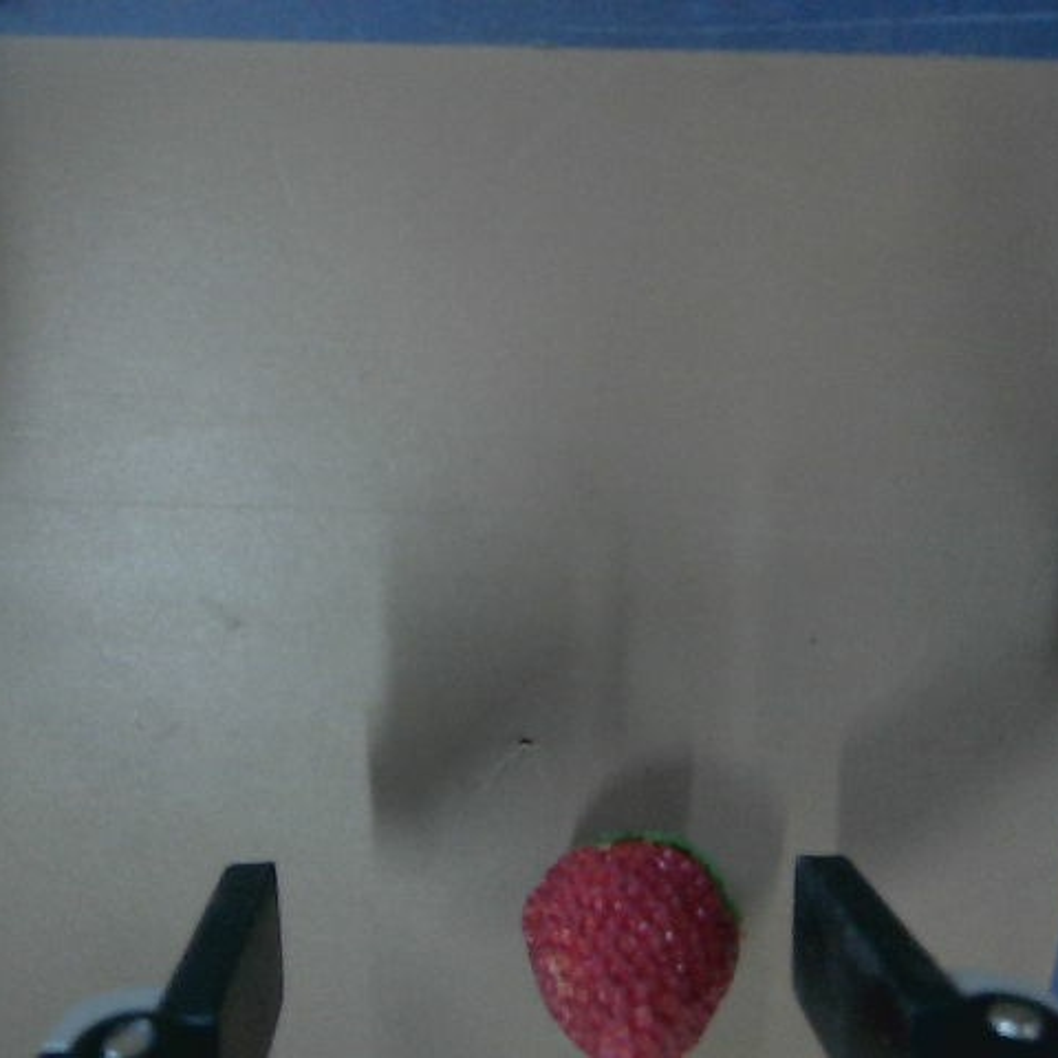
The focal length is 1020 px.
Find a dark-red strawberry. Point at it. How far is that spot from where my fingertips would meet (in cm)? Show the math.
Where the fingertips would meet: at (532, 900), depth ≈ 16.0 cm
Dark-red strawberry: at (631, 924), depth ≈ 14.3 cm
Ahead = object depth - fingertip depth = 14.3 - 16.0 = -1.7 cm
Right of the fingertips ≈ 1.2 cm
Down from the fingertips ≈ -0.3 cm
Total distance = √(ahead² + right² + down²) = √((-1.7)² + 1.2² + (-0.3)²) = 2.1 cm
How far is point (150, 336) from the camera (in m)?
0.16
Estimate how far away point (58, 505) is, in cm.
16.4
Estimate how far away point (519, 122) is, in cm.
14.5
